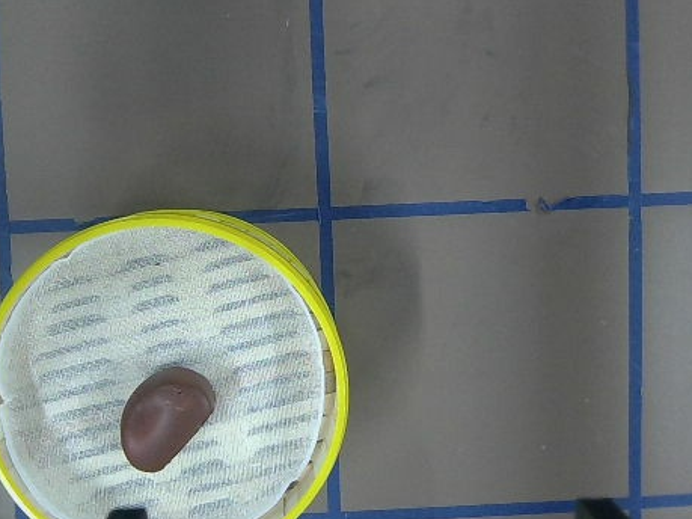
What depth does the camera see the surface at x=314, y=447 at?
44.3 cm
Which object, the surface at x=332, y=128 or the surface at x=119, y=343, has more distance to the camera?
the surface at x=332, y=128
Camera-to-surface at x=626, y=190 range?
54.6 cm
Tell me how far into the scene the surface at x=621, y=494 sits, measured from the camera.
56.5 cm
